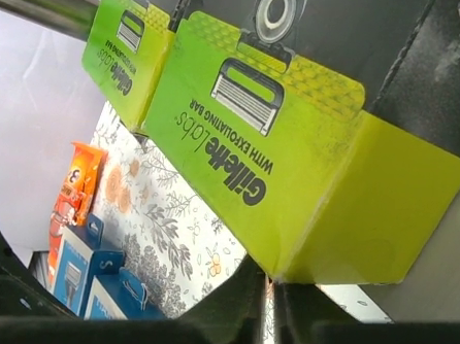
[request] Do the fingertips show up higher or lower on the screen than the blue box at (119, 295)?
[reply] higher
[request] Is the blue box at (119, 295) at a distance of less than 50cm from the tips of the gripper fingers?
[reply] yes
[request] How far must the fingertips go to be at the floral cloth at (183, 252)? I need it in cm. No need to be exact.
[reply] 21cm
